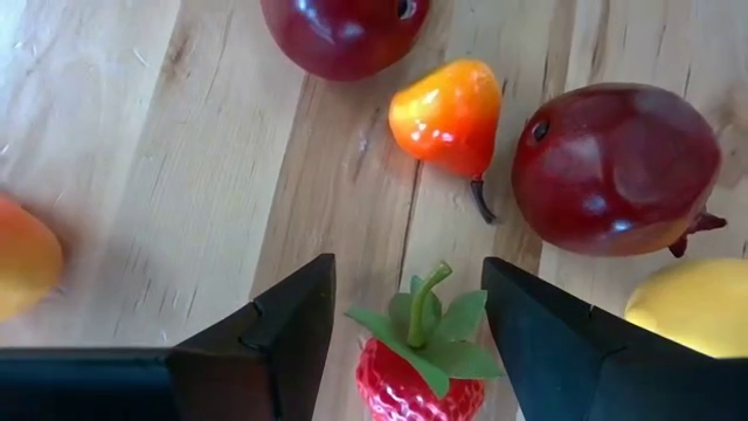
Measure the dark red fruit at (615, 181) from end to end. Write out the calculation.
Physical size ≈ 4.3 cm
Endpoints: (615, 83), (615, 255)
Size in pixels = 255 − 83 = 172 px
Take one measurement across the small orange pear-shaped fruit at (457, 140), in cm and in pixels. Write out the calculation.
Physical size ≈ 2.8 cm
Endpoints: (394, 138), (495, 142)
Size in pixels = √((495 − 394)² + (142 − 138)²) = 101 px
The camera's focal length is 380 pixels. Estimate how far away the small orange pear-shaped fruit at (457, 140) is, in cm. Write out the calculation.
Distance from the camera = focal length × physical size / size in pixels = 380 × 2.8 / 101 = 10.5 cm
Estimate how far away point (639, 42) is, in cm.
13.5
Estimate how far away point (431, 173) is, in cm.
12.1
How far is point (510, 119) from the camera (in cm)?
12.6
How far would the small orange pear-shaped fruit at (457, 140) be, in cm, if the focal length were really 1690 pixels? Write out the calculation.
Distance from the camera = focal length × physical size / size in pixels = 1690 × 2.8 / 101 = 46.9 cm
